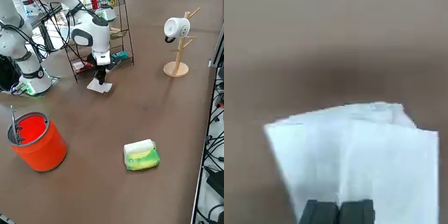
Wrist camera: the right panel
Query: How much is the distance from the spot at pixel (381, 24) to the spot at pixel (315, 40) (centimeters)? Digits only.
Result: 3.5
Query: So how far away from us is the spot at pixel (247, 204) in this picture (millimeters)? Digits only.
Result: 211
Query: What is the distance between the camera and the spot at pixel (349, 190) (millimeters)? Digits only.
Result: 164
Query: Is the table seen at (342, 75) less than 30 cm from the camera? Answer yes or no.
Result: Yes
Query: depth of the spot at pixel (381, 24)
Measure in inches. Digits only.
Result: 6.8
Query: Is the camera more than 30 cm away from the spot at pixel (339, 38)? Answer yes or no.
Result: No
